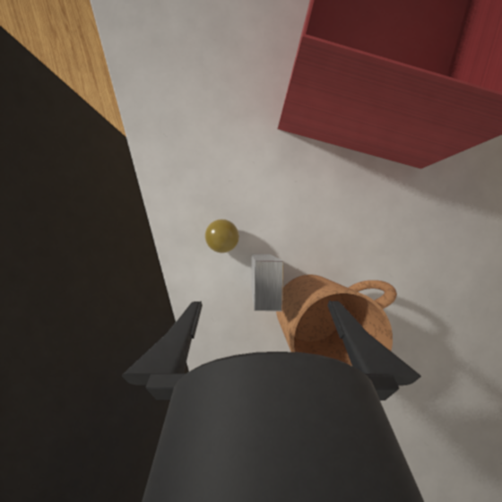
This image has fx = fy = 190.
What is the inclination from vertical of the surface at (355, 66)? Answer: approximately 0 deg
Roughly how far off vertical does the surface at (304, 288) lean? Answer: approximately 0 deg
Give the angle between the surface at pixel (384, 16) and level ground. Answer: approximately 0 deg
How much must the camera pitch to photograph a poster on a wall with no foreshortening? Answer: approximately 87 deg
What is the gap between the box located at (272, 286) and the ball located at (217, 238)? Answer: approximately 0.022m
